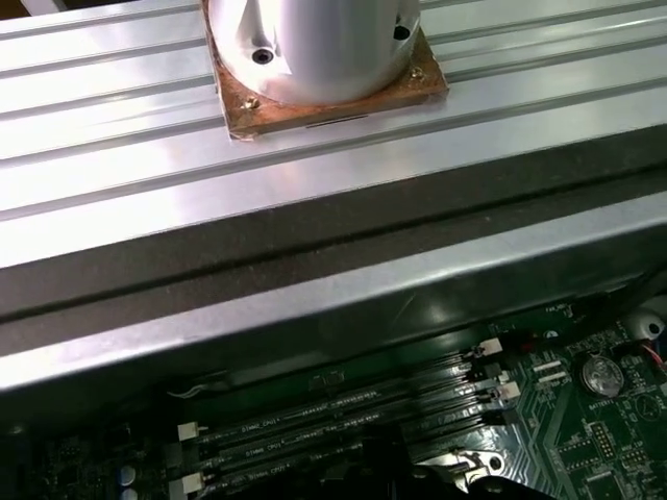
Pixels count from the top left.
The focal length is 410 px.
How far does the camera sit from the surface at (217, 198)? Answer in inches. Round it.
Approximately 10 inches

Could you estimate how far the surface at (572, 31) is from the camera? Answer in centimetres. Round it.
Approximately 33 centimetres

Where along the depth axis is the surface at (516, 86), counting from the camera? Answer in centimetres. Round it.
Approximately 31 centimetres

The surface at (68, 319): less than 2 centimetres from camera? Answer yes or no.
No

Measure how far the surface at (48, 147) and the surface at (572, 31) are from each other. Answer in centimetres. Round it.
Approximately 40 centimetres

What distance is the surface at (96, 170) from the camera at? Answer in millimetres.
Approximately 270 millimetres

